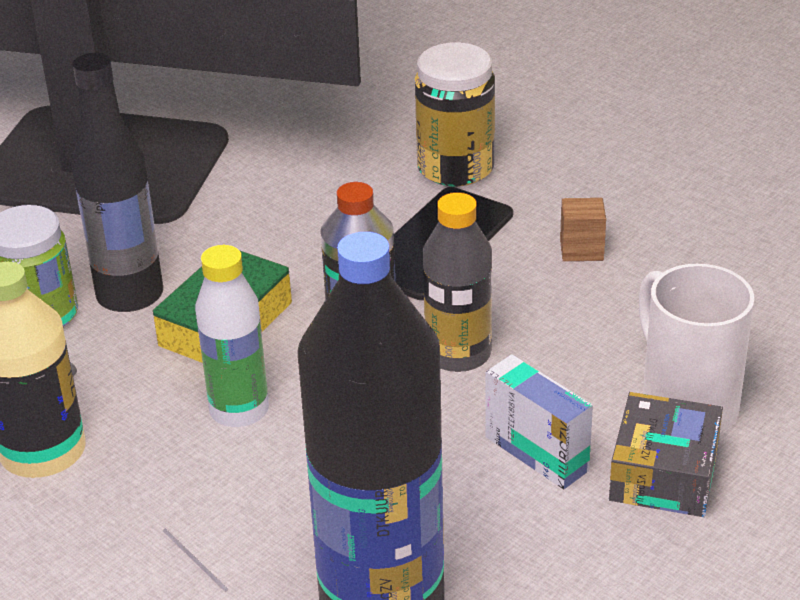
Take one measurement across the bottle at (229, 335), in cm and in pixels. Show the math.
Actual span: about 4.7 cm
Edge pixels: (199, 339), (260, 332)
Span in pixels = sqrt((260 - 199)^2 + (339 - 332)^2) = 61 px
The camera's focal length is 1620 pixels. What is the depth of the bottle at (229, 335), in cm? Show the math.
Depth = focal length * actual span / span in pixels = 1620 * 4.7 / 61 = 124.8 cm
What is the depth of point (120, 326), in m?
1.40
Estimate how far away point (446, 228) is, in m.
1.27
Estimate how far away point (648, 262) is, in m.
1.45
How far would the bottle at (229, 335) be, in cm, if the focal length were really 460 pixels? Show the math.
Depth = focal length * actual span / span in pixels = 460 * 4.7 / 61 = 35.4 cm
